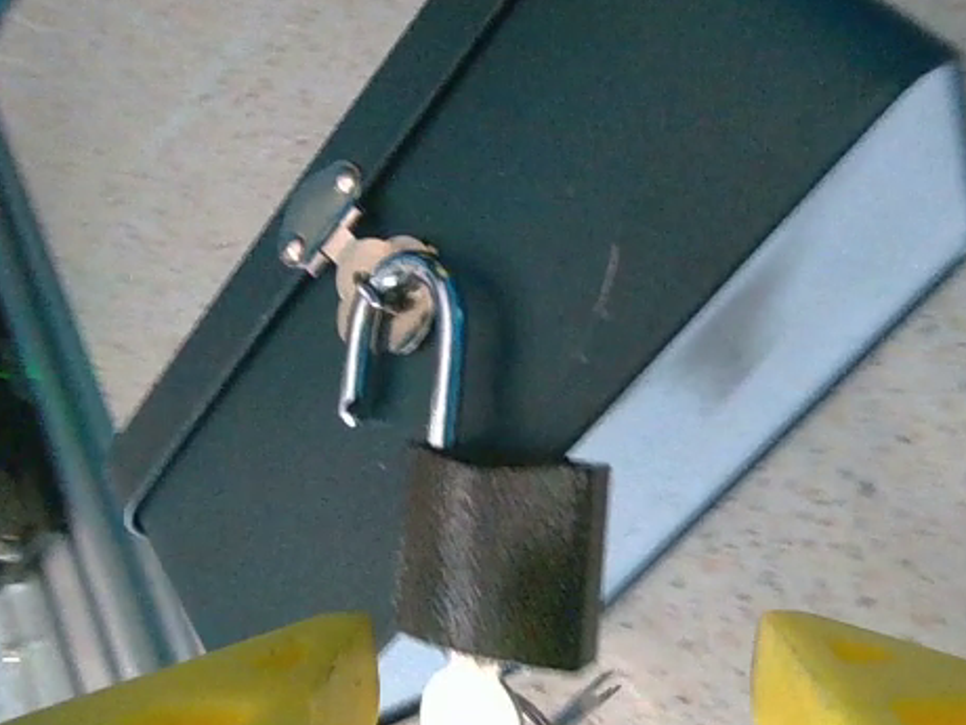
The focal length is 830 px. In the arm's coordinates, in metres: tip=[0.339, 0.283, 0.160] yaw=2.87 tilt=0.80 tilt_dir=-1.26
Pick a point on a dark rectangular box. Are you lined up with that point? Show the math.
Dark rectangular box: pixel (717, 133)
Spot straight below the gripper: (832, 563)
Offset right in the picture ~ 0.013 m (as if seen from straight overhead; perspective puts the point's pixel left of the landing spot)
Offset up in the picture ~ 0.068 m
Picture right, in the arm's axes = (cos(yaw), sin(yaw)) = (cos(2.87), sin(2.87)) = (-0.963, 0.268)
Picture up, in the arm's axes = (-sin(yaw), cos(yaw)) = (-0.268, -0.963)
Move = offset right * picture right + offset up * picture up = 0.013 * (-0.963, 0.268) + 0.068 * (-0.268, -0.963) = (-0.031, -0.062) m
New position = tip + move = (0.339, 0.283) + (-0.031, -0.062) = (0.308, 0.221) m
Length of the move = sqrt((-0.031)**2 + (-0.062)**2) = 0.069 m
Lined up (within 0.02 m)? 0.069 >= 0.02, so no
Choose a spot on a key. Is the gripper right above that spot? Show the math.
Key: pixel (460, 719)
Spot straight below the gripper: (832, 563)
Offset right in the picture ~ -0.029 m
Offset up in the picture ~ -0.015 m
Picture right, in the arm's axes = (cos(yaw), sin(yaw)) = (cos(2.87), sin(2.87)) = (-0.963, 0.268)
Picture up, in the arm's axes = (-sin(yaw), cos(yaw)) = (-0.268, -0.963)
Move = offset right * picture right + offset up * picture up = -0.029 * (-0.963, 0.268) + (-0.015) * (-0.268, -0.963) = (0.032, 0.007) m
New position = tip + move = (0.339, 0.283) + (0.032, 0.007) = (0.371, 0.290) m
Length of the move = sqrt(0.032**2 + 0.007**2) = 0.033 m
Lined up (within 0.02 m)? 0.033 >= 0.02, so no
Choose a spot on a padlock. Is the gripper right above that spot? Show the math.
Padlock: pixel (502, 562)
Spot straight below the gripper: (832, 563)
Offset right in the picture ~ -0.017 m
Offset up in the picture ~ 0.009 m
Picture right, in the arm's axes = (cos(yaw), sin(yaw)) = (cos(2.87), sin(2.87)) = (-0.963, 0.268)
Picture up, in the arm's axes = (-sin(yaw), cos(yaw)) = (-0.268, -0.963)
Move = offset right * picture right + offset up * picture up = -0.017 * (-0.963, 0.268) + 0.009 * (-0.268, -0.963) = (0.014, -0.013) m
New position = tip + move = (0.339, 0.283) + (0.014, -0.013) = (0.353, 0.270) m
Length of the move = sqrt(0.014**2 + (-0.013)**2) = 0.019 m
Lined up (within 0.02 m)? 0.019 < 0.02, so yes
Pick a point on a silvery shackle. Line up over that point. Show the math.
Silvery shackle: pixel (446, 354)
Spot straight below the gripper: (832, 563)
Offset right in the picture ~ -0.028 m
Offset up in the picture ~ 0.039 m
Picture right, in the arm's axes = (cos(yaw), sin(yaw)) = (cos(2.87), sin(2.87)) = (-0.963, 0.268)
Picture up, in the arm's axes = (-sin(yaw), cos(yaw)) = (-0.268, -0.963)
Move = offset right * picture right + offset up * picture up = -0.028 * (-0.963, 0.268) + 0.039 * (-0.268, -0.963) = (0.017, -0.045) m
New position = tip + move = (0.339, 0.283) + (0.017, -0.045) = (0.356, 0.238) m
Length of the move = sqrt(0.017**2 + (-0.045)**2) = 0.048 m
Lined up before the move (within 0.02 m)? 0.048 >= 0.02, so no
